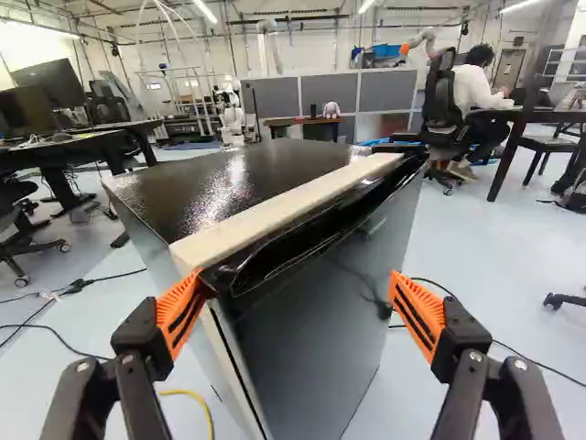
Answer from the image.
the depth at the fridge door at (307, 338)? 0.27 m
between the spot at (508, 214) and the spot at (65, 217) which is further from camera The spot at (65, 217)
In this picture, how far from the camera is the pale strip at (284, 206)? 0.25 m
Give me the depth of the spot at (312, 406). 0.37 m
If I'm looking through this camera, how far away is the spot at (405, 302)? 0.15 m
